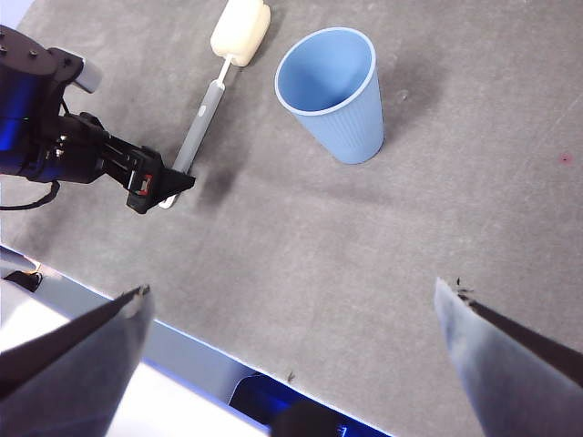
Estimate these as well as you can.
gripper-frame offset to the cup? No need to be exact.
Answer:
right by 3 centimetres / up by 5 centimetres / forward by 29 centimetres
In which lateral direction, left or right, does the grey handle sit relative to the gripper?
Answer:
left
remaining fingertip advance to the grey handle? No need to be exact.
Answer:
38 centimetres
